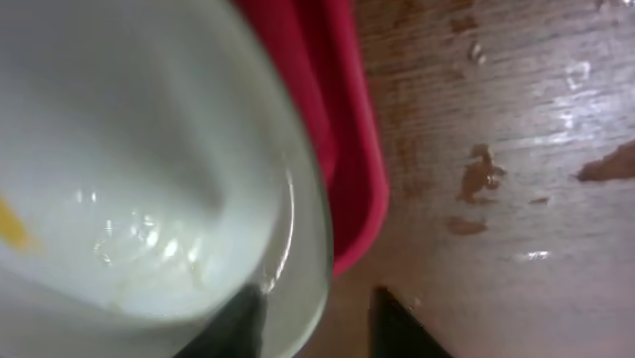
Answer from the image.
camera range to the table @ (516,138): 10 centimetres.
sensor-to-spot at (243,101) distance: 9 centimetres.
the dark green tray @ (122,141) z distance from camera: No dark green tray visible.
